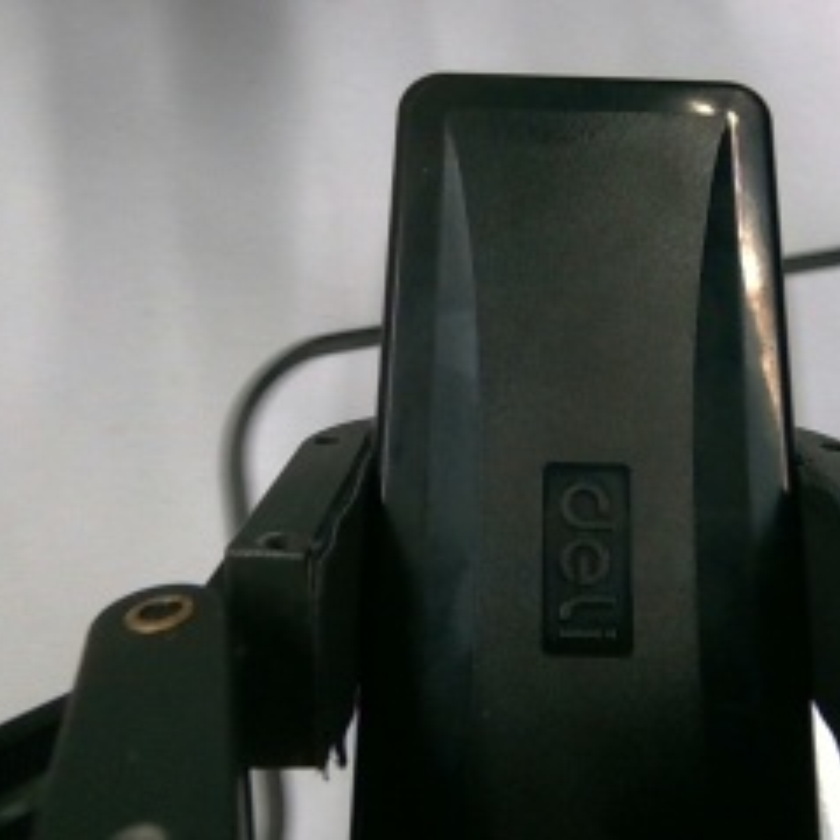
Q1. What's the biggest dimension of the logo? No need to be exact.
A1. 2 cm.

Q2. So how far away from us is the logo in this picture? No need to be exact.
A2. 8 cm.

